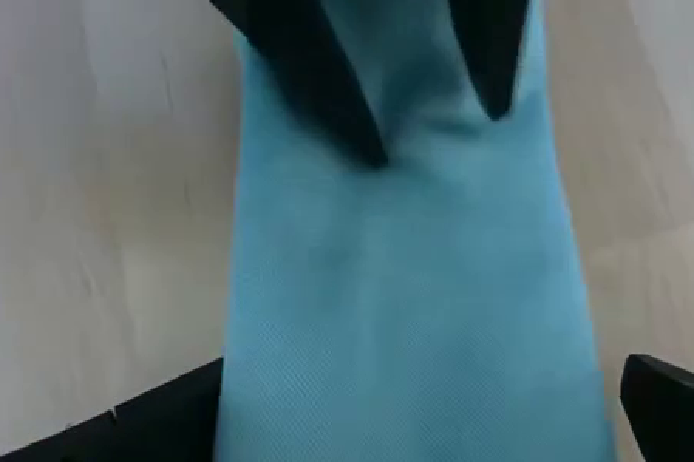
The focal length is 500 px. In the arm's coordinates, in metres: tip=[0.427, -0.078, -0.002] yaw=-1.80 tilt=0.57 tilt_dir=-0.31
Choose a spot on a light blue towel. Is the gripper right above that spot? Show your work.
Light blue towel: pixel (415, 439)
Going straight down, the gripper lands at: (432, 370)
Offset right in the image: about -0.004 m
Offset up in the image: about -0.014 m
Image right, in the arm's axes = (cos(yaw), sin(yaw)) = (cos(-1.80), sin(-1.80)) = (-0.227, -0.974)
Image up, in the arm's axes = (-sin(yaw), cos(yaw)) = (0.974, -0.227)
Move = offset right * image right + offset up * image up = -0.004 * (-0.227, -0.974) + (-0.014) * (0.974, -0.227) = (-0.013, 0.007) m
Target = tip + move = (0.427, -0.078) + (-0.013, 0.007) = (0.414, -0.071) m
Length of the move = sqrt((-0.013)^2 + 0.007^2) = 0.015 m
Lined up (within 0.02 m)? 0.015 < 0.02, so yes
